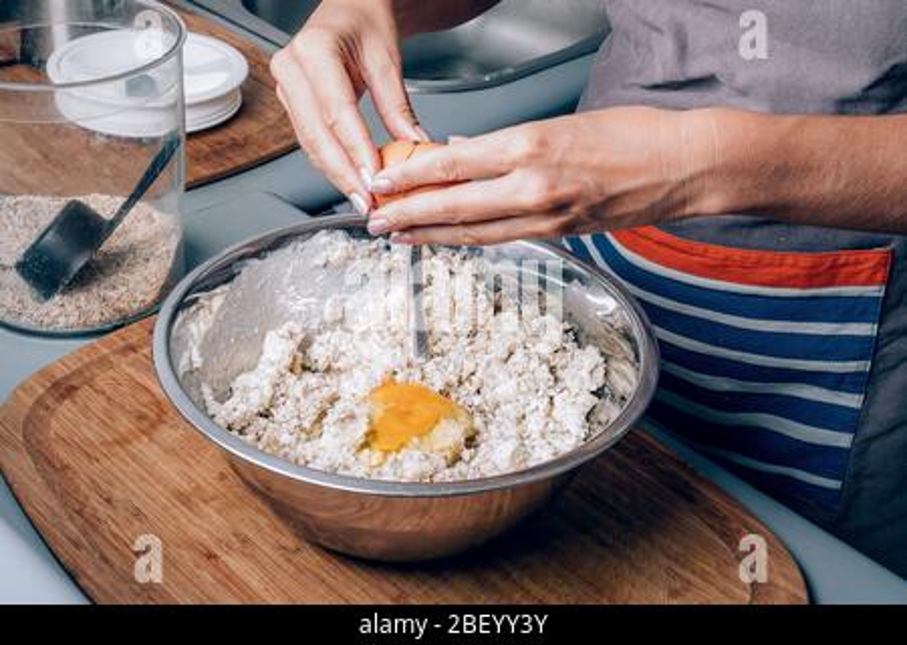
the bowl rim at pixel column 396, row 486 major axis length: 9.4 inches
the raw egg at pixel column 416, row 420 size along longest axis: 2.1 inches
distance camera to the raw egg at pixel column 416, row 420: 36.6 inches
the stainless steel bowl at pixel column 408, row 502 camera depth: 33.3 inches
